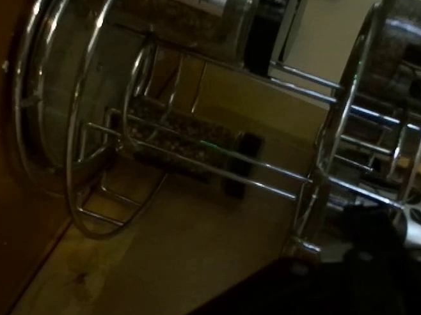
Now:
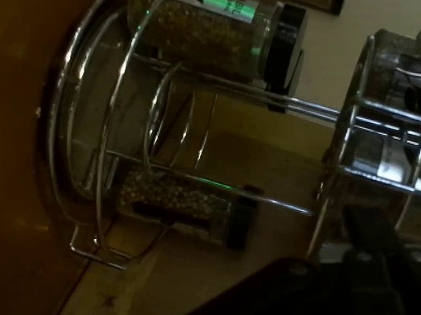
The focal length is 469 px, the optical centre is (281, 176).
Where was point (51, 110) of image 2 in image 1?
[18, 66]
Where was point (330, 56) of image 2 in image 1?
[328, 36]
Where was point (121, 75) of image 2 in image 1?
[98, 30]
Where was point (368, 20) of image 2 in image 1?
[370, 2]
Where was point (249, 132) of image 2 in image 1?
[239, 108]
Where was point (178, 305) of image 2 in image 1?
[154, 285]
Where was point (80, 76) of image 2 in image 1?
[54, 30]
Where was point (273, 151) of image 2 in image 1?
[263, 129]
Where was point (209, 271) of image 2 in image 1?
[189, 252]
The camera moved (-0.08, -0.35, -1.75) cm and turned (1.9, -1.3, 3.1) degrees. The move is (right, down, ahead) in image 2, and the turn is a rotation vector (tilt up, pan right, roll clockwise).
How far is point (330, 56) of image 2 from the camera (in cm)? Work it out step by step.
Same point in image 1: (328, 36)
Lens distortion: small
Without the rotation = (328, 36) rotated by (-1.9, 1.3, -3.1) degrees = (331, 50)
Disparity in y = 50 - 56 = -6 px, too small to triangulate
Depth by eye: about 62.5 cm
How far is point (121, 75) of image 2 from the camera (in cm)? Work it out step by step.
Same point in image 1: (98, 30)
Lens distortion: small
Without the rotation = (98, 30) rotated by (-1.9, 1.3, -3.1) degrees = (105, 58)
Disparity in y = 58 - 75 = -17 px
Pixels from centre = 58 - 176 = -118 px
Depth = (focal length * move down - pixels from centre * move ahead) / disparity = (469 * (-0.35) - (-118) * (-1.75)) / (-17) = (-164.15 - 206.5) / (-17) = -370.65 / (-17) = 21.8 cm
